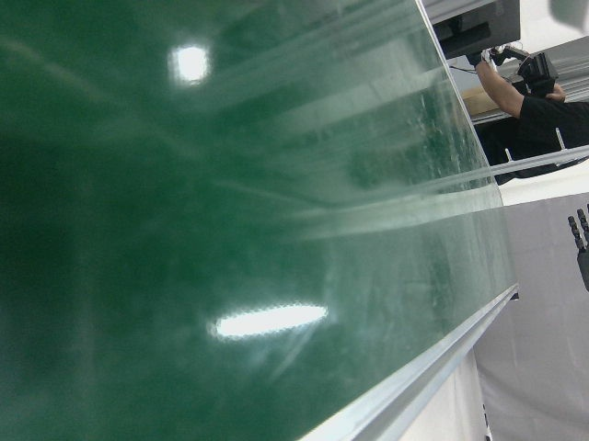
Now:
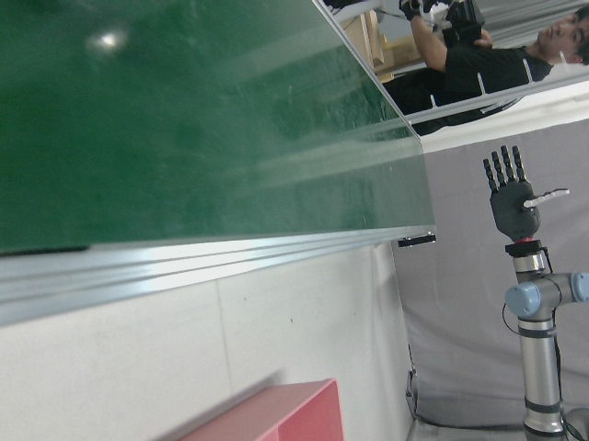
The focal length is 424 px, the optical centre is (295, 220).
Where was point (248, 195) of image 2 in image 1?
[460, 281]
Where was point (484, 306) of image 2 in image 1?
[568, 370]
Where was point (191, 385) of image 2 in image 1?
out of view
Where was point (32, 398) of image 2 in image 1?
out of view
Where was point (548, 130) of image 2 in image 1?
out of view
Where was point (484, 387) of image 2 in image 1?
out of view
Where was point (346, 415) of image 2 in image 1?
out of view
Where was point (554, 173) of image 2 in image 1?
out of view
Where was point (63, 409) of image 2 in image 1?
out of view
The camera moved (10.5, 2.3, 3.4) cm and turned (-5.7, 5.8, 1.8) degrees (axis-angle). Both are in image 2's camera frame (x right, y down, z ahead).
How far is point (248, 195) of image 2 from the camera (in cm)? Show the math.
In image 1: (460, 281)
Lens distortion: small
Corrected for the turn = (460, 281) rotated by (5.7, -5.8, -1.8) degrees = (412, 233)
Shift in x = 412 - 248 = 164 px
Pixels from centre = 412 - 295 = 117 px
Depth = (focal length × move right - pixels from centre × move ahead) / shift = (424 × 10.5 - 117 × 3.4) / 164 = (4452 - 397.8) / 164 = 4054.2 / 164 = 24.7 cm
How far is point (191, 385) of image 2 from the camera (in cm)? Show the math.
In image 1: out of view, so can't triangulate
Estimated depth ≈ 47.8 cm
